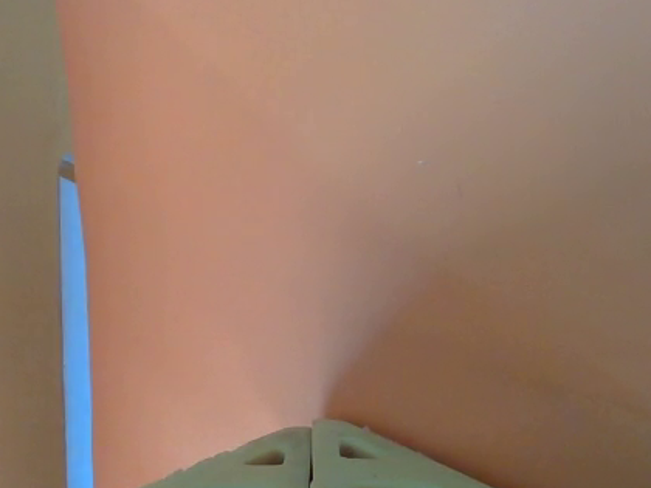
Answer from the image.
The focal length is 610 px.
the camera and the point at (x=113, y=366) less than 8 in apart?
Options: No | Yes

Yes

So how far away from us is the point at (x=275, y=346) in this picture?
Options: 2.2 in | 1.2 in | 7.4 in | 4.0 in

4.0 in

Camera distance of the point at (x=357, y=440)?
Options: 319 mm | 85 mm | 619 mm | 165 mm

85 mm

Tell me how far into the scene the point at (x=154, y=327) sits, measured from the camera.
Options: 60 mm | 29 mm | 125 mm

125 mm

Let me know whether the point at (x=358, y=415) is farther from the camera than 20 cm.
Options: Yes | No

No

